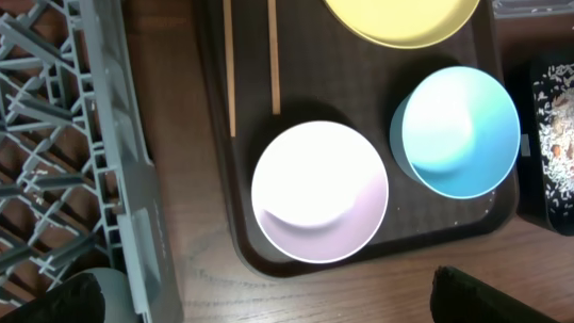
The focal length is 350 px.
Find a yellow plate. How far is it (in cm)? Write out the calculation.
Location: (404, 11)
Edges: (332, 11), (473, 11)
Size in the image = 473 - 332 = 141 px
Physical size ≈ 14.5 cm
Depth = focal length * physical size / size in the image = 350 * 14.5 / 141 = 36.0 cm
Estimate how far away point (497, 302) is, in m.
0.070
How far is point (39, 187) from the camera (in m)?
0.281
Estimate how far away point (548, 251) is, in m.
0.379
